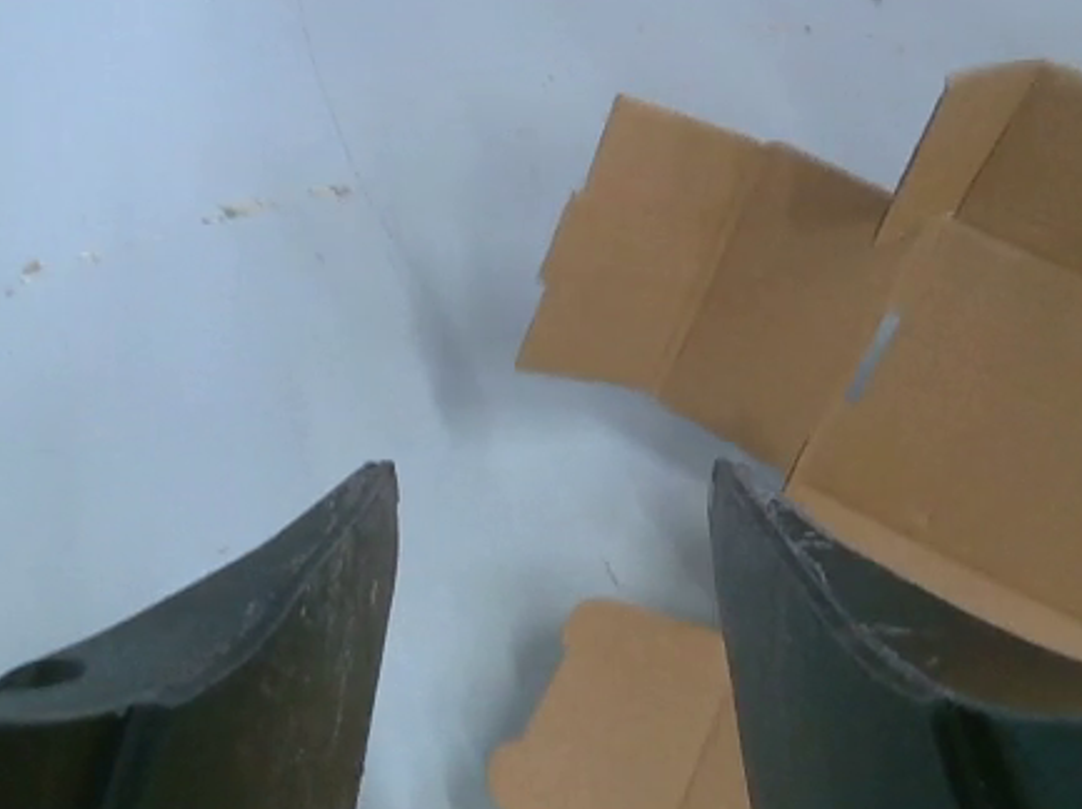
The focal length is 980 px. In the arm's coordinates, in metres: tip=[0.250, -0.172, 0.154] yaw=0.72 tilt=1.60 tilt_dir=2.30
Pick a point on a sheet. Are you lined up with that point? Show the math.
Sheet: pixel (1055, 373)
Where the gripper would land if it went straight down: (508, 764)
Offset right in the picture ~ 0.144 m
Offset up in the picture ~ 0.085 m
Picture right, in the arm's axes = (cos(yaw), sin(yaw)) = (cos(0.72), sin(0.72)) = (0.752, 0.659)
Picture up, in the arm's axes = (-sin(yaw), cos(yaw)) = (-0.659, 0.752)
Move = offset right * picture right + offset up * picture up = 0.144 * (0.752, 0.659) + 0.085 * (-0.659, 0.752) = (0.052, 0.159) m
Goal = tip + move = (0.250, -0.172) + (0.052, 0.159) = (0.302, -0.013) m
Distance to move = sqrt(0.052**2 + 0.159**2) = 0.167 m
Lined up (within 0.02 m)? 0.167 >= 0.02, so no
